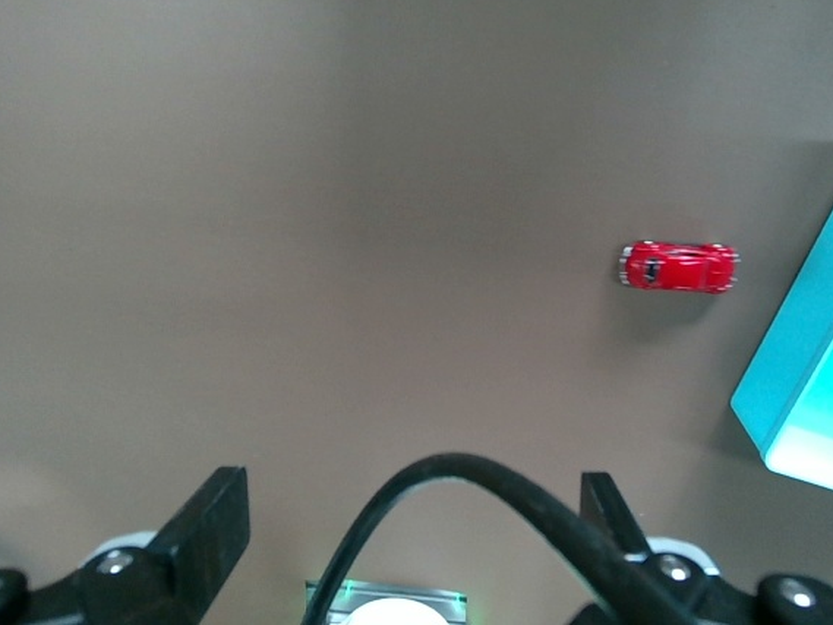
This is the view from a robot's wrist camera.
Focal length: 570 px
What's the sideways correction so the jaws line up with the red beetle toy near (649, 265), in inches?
right by 7.6 in

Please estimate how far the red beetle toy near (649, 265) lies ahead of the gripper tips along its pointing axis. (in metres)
0.364 m

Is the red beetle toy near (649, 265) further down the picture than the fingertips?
no

